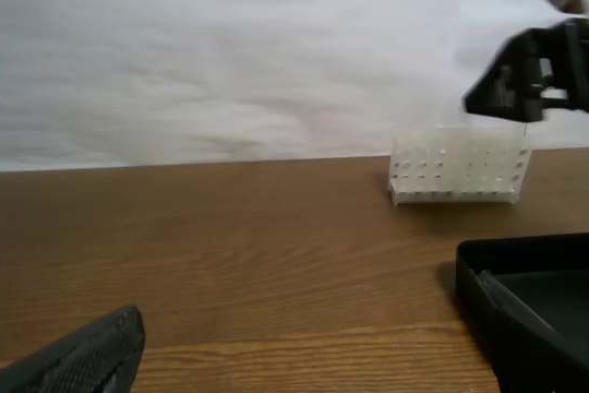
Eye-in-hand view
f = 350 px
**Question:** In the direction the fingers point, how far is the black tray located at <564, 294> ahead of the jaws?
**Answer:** 0.204 m

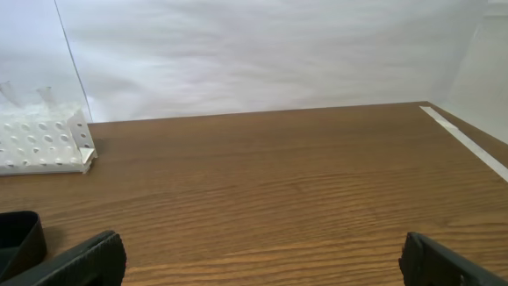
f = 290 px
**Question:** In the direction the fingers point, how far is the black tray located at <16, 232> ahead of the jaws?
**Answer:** 0.124 m

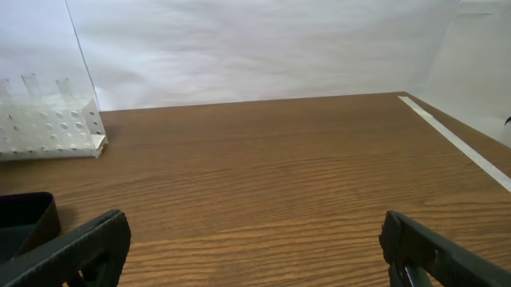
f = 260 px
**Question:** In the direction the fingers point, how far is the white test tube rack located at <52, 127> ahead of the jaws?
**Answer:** 0.261 m

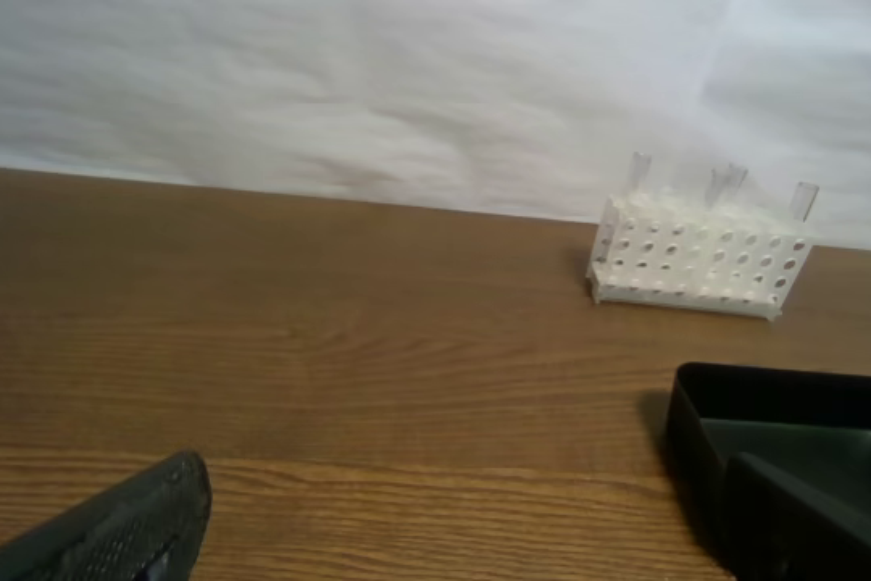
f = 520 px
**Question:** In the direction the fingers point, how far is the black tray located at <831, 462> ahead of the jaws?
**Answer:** 0.193 m

